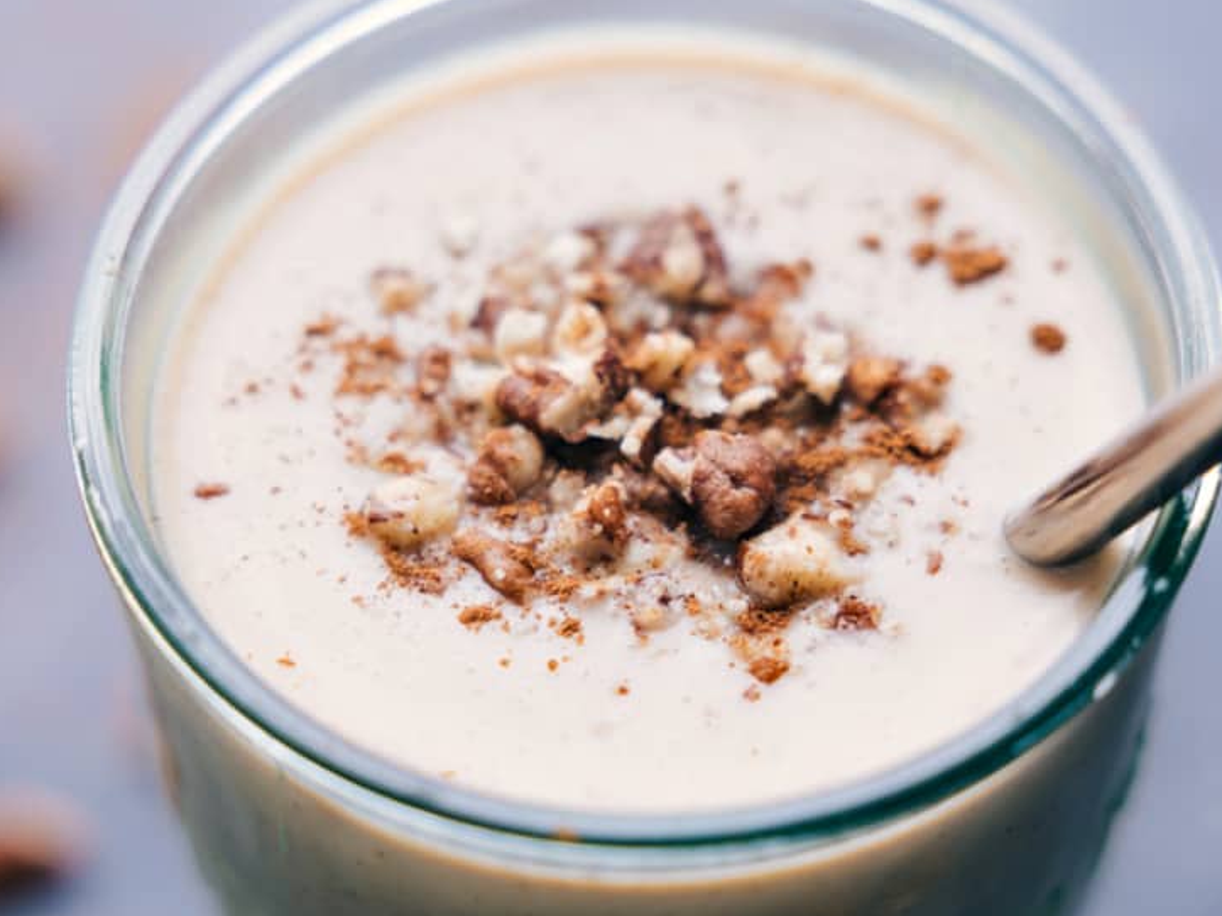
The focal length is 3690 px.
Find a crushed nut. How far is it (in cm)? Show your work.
Position in the image: (636, 435)
Opposite edges: (296, 379), (947, 447)
Apparent size = √((947 - 296)² + (447 - 379)²) = 655 px
Actual size ≈ 5.1 cm
Depth = focal length · actual size / apparent size = 3690 · 5.1 / 655 = 28.7 cm
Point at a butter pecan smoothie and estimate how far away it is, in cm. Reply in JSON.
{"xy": [641, 588], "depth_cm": 27.6}
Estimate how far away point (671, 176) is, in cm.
30.7
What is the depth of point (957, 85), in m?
0.309
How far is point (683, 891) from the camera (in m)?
0.262
